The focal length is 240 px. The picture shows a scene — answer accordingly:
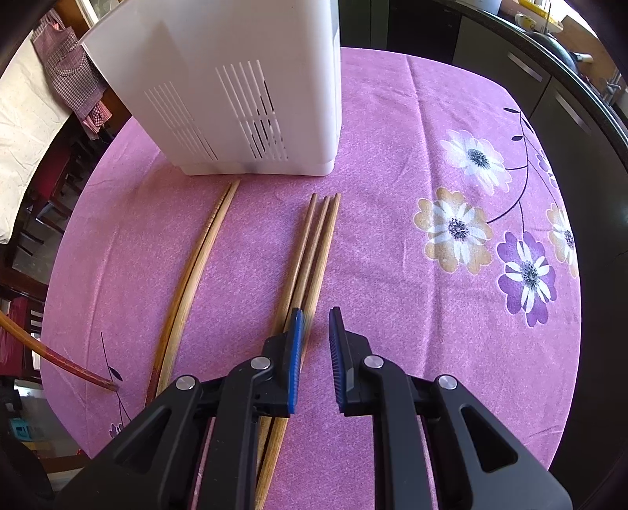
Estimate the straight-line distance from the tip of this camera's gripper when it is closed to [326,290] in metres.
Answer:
0.022

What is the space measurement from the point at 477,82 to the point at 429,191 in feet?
0.830

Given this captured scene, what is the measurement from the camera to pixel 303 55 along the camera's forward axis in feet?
0.248

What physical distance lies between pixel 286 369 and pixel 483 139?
0.251m

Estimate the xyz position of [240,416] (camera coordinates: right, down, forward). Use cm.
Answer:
(-2.0, 4.4, 5.5)

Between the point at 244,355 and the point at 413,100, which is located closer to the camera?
the point at 244,355

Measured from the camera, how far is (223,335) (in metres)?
0.137

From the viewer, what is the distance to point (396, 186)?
0.520 ft

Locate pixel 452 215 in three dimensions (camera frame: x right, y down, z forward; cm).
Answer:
(9.8, -3.0, 14.7)

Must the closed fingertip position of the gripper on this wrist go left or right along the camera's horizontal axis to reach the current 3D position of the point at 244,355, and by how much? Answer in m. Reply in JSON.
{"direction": "left", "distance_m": 0.041}

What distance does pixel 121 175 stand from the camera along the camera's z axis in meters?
0.208

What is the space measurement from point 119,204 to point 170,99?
0.503 feet

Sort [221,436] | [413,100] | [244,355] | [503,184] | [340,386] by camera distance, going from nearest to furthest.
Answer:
[221,436]
[340,386]
[244,355]
[503,184]
[413,100]

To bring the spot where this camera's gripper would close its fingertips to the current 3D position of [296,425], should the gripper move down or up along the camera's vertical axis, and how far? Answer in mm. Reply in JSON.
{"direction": "down", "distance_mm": 58}

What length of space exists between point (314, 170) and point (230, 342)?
0.411 ft

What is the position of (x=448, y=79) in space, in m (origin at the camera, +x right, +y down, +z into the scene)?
(0.176, -0.233, 0.211)

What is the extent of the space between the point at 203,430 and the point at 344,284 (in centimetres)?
10.6

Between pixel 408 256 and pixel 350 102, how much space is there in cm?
16.1

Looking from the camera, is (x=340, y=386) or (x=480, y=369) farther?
(x=480, y=369)

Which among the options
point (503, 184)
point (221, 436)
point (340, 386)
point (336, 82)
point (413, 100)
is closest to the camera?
point (221, 436)

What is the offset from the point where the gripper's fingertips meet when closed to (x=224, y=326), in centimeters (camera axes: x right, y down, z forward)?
(-5.5, 0.5, 1.0)

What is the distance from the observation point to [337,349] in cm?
8.9

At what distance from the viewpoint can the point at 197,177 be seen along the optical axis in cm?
18.3

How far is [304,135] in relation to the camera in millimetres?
127

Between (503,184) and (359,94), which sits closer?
(503,184)

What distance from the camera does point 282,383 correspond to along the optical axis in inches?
2.89

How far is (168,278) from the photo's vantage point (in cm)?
15.4
